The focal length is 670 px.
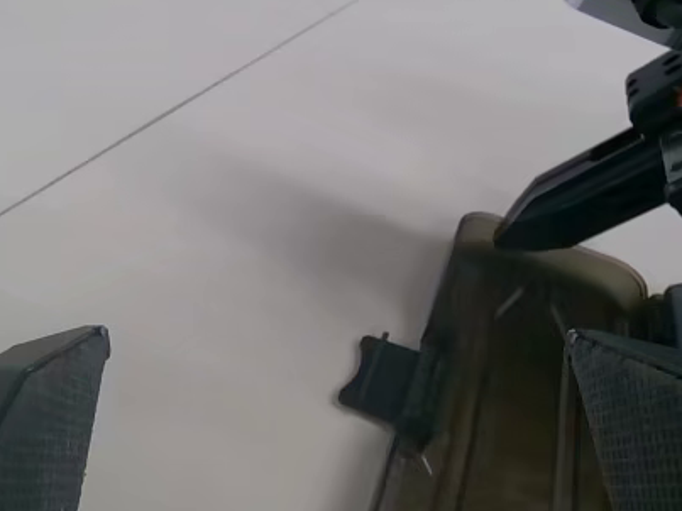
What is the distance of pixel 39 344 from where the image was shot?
0.085 metres

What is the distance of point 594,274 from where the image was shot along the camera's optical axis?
0.934 ft

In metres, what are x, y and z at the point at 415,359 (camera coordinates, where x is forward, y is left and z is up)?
(0.232, -0.025, -0.036)

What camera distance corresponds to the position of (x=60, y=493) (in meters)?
0.077

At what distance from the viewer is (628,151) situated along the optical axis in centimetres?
24.2

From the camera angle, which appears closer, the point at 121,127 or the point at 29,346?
the point at 29,346

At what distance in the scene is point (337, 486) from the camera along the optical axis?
0.619 feet

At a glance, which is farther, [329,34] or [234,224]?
[329,34]

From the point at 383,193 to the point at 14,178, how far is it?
15.9cm

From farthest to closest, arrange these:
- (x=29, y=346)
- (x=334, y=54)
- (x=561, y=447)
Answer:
(x=334, y=54) > (x=561, y=447) > (x=29, y=346)

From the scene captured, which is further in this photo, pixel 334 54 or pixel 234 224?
pixel 334 54

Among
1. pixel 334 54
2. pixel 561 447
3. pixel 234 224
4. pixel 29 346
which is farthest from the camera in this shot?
pixel 334 54

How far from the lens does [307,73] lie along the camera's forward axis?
391 mm

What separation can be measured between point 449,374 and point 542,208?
7.8 cm

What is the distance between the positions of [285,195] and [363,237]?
4.0 cm

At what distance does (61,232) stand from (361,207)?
0.416 ft

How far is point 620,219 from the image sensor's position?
0.254m

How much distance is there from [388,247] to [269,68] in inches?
6.26

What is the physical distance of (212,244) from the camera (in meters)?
0.257

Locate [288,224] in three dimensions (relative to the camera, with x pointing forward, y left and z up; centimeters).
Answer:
(27.8, 2.2, 1.3)

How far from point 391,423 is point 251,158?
0.151m

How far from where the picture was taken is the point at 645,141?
238 millimetres

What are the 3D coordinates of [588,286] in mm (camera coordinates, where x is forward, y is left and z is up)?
(278, -99, -13)
